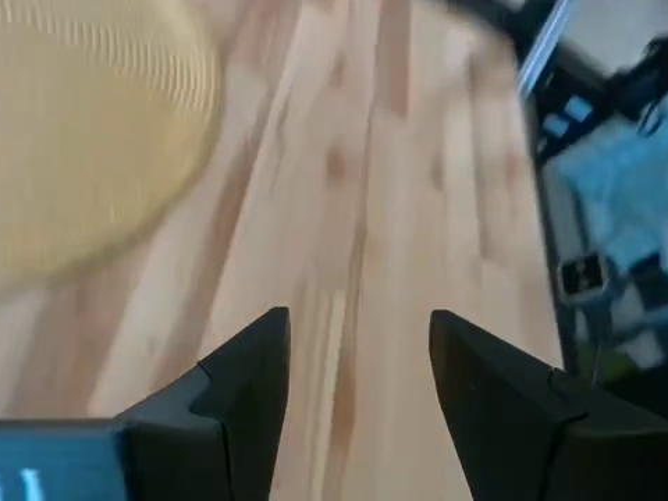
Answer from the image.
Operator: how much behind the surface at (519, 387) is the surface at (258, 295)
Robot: 214 mm
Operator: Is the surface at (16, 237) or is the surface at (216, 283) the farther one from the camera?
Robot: The surface at (216, 283)
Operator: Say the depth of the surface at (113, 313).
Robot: 235 mm
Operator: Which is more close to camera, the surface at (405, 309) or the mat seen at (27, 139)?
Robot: The mat seen at (27, 139)
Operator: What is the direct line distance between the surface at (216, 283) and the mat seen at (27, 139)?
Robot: 132 mm
